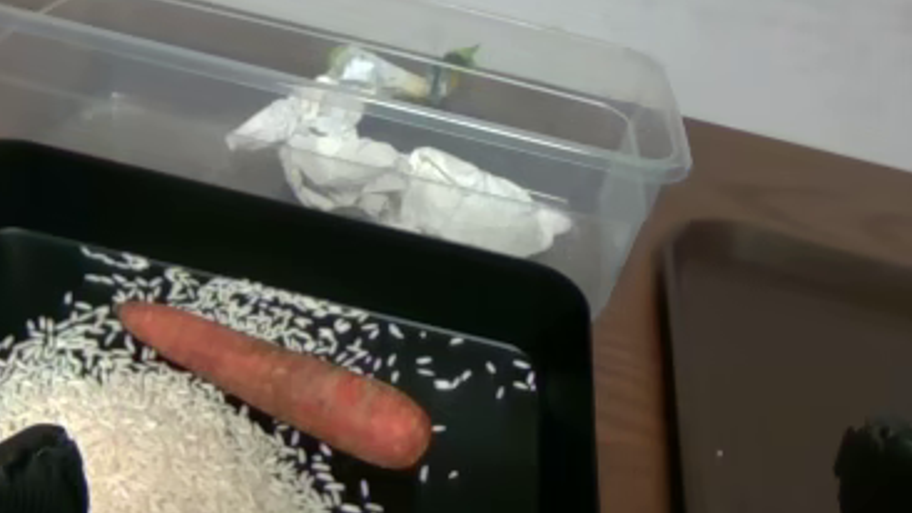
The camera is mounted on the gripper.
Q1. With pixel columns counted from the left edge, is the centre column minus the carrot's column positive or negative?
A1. positive

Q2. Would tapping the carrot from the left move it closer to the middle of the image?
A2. yes

